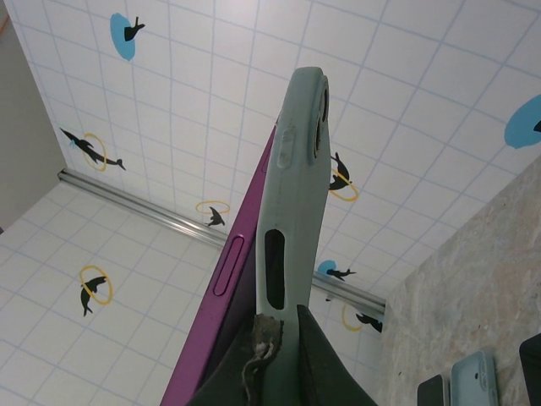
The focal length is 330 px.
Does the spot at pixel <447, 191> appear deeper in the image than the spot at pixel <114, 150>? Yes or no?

no

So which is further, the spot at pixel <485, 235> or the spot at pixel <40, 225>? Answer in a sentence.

In terms of distance to the camera, between the spot at pixel <485, 235> and the spot at pixel <40, 225> the larger belongs to the spot at pixel <40, 225>.

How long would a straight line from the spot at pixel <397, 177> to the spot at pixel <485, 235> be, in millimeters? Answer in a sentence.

distance from the spot at pixel <397, 177> to the spot at pixel <485, 235> is roughly 164 mm

